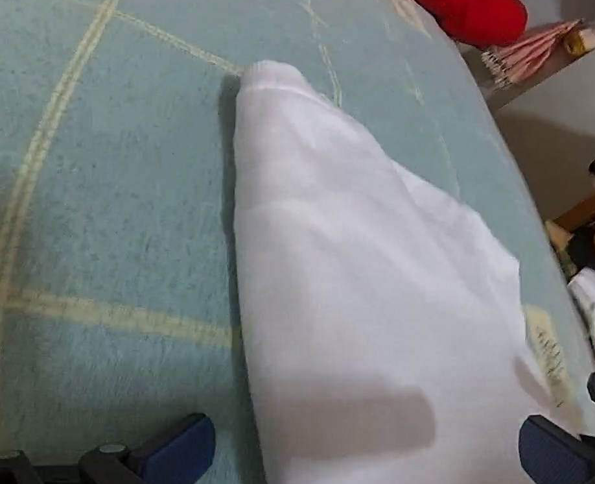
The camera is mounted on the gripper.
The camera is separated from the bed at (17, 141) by 13.8 centimeters.
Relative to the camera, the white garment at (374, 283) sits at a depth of 19.2 centimeters.
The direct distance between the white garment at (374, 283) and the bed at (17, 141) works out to 14.4 centimeters.
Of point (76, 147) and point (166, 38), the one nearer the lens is point (76, 147).
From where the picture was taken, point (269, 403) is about 14.1 centimeters away.
